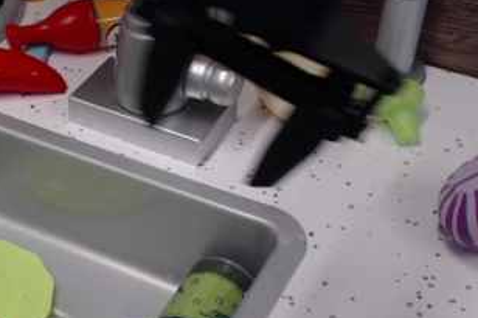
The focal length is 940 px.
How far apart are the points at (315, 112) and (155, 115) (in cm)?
6.5
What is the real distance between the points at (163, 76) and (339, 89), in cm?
6.5
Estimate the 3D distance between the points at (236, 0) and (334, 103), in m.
0.051
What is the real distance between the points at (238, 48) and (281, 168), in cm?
4.9
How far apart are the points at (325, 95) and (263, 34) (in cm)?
3.3
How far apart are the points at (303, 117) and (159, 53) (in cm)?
5.8
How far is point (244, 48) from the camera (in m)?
0.346
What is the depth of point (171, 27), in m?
0.338
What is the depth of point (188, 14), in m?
0.340
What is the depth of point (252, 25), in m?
0.328
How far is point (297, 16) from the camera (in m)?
0.320
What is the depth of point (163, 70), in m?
0.353
